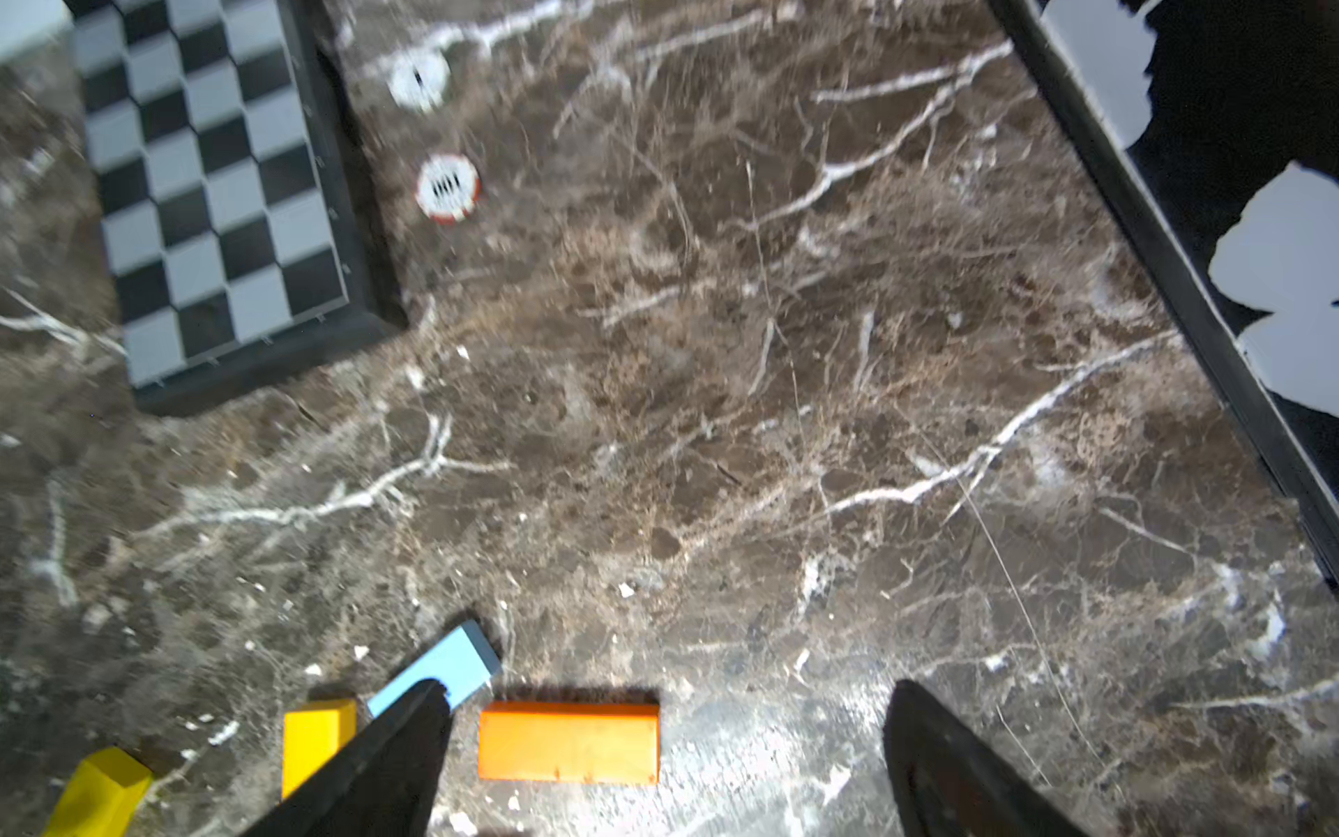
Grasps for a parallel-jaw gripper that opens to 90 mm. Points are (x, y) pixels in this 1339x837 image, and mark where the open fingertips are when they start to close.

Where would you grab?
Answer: [[570, 796], [573, 677]]

